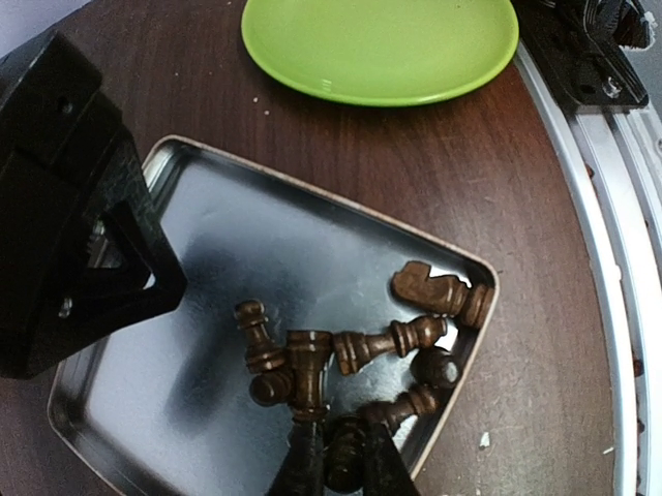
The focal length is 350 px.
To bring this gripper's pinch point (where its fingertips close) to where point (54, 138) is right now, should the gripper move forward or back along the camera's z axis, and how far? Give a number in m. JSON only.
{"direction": "back", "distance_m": 0.055}

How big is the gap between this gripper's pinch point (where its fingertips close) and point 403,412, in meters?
0.03

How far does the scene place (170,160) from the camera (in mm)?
156

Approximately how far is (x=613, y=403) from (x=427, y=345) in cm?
10.2

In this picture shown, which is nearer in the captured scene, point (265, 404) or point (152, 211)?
point (152, 211)

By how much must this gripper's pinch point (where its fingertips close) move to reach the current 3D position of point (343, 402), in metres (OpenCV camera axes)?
(0.000, 0.004, 0.037)

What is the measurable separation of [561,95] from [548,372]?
138mm

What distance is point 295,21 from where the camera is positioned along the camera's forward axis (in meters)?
0.17

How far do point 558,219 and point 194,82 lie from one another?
0.20m

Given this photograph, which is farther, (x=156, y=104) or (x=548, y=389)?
(x=156, y=104)

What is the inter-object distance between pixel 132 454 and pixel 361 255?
0.485 ft

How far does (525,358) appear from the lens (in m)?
0.13

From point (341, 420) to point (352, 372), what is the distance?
0.87 inches

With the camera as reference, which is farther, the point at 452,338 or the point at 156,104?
the point at 156,104

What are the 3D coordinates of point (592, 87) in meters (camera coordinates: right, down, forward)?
(0.136, -0.093, 0.139)

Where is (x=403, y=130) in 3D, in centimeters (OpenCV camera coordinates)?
(2.9, -5.9, 15.2)

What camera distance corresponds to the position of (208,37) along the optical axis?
0.18m

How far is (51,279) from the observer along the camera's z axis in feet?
0.19

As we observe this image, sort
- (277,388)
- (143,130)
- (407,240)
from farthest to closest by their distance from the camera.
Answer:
(143,130)
(407,240)
(277,388)

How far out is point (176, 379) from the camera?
0.453ft

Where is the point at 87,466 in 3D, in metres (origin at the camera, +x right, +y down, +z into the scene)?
(-0.140, 0.115, 0.134)

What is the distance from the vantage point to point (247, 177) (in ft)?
0.49

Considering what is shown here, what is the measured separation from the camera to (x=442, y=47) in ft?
0.51

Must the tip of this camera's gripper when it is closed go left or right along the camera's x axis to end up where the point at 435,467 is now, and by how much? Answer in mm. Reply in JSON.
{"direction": "right", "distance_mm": 38}

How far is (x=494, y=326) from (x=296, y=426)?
0.289 ft

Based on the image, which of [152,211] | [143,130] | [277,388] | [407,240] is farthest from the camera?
[143,130]

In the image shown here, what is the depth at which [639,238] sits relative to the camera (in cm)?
13.1
